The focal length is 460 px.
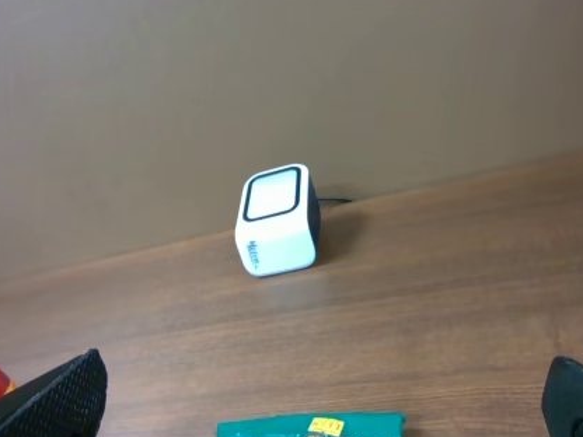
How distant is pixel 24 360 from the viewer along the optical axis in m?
0.563

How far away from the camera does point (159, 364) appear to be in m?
0.457

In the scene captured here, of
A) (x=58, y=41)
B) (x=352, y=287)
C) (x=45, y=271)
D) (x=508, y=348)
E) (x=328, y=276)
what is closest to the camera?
(x=508, y=348)

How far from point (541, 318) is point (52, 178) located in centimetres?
69.4

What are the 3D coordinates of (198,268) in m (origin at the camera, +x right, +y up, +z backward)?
(-0.123, -0.066, -0.622)

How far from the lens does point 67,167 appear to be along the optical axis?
708mm

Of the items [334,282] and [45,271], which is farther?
[45,271]

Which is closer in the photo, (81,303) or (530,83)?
(530,83)

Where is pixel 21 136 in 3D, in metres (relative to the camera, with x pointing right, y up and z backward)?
(-0.397, 0.122, -0.698)

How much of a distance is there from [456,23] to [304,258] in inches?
12.57

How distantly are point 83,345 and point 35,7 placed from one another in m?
0.429

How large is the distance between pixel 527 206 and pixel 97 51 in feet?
1.853

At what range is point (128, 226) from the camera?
2.428 feet

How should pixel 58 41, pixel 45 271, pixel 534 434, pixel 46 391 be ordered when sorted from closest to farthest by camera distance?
pixel 46 391, pixel 534 434, pixel 58 41, pixel 45 271

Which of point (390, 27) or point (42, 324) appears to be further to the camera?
point (42, 324)

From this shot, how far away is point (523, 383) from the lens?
28.8 centimetres

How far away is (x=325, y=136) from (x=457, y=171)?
180 mm

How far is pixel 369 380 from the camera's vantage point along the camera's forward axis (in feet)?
1.119

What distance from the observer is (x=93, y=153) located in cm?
68.8

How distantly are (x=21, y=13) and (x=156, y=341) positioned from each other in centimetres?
45.8

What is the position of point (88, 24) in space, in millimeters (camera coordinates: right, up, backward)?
(-258, 249, -595)

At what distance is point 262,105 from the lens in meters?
0.599

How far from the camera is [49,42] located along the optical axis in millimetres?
618
